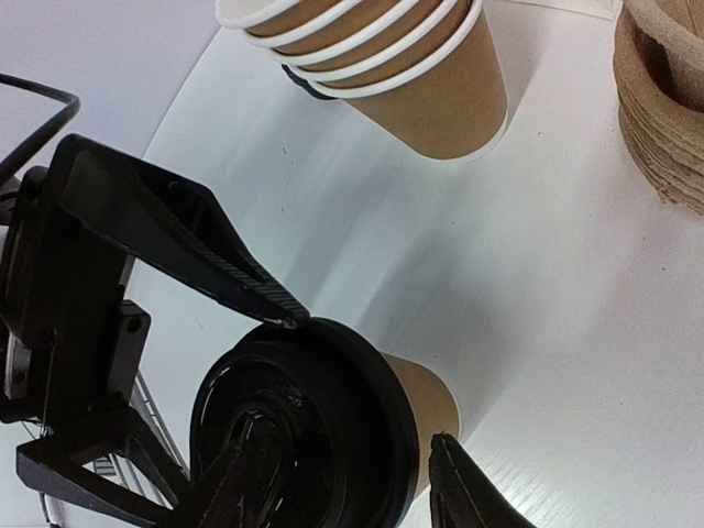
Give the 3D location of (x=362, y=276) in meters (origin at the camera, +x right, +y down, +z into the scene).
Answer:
(0.011, 0.007, 0.222)

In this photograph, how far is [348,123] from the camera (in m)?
0.259

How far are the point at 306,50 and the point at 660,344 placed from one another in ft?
0.600

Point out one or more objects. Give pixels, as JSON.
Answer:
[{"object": "cup wall", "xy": [429, 402]}]

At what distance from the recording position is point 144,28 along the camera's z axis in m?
0.403

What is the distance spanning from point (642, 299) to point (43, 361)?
242 millimetres

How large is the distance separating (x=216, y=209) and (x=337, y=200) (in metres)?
0.127

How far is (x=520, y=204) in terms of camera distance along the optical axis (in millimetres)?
175

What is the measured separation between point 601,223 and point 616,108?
0.219ft

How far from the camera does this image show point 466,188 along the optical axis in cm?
19.5

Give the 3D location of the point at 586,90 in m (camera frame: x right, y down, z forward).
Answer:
(0.133, -0.095, 0.162)

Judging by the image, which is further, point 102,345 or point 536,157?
point 536,157

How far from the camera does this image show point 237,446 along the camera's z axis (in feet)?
0.280

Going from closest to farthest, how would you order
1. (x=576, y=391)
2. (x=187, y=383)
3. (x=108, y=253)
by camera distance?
1. (x=108, y=253)
2. (x=576, y=391)
3. (x=187, y=383)

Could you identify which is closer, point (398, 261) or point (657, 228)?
point (657, 228)

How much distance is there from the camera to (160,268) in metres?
0.090

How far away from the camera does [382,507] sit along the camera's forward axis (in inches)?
3.65

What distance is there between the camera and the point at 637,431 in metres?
0.118
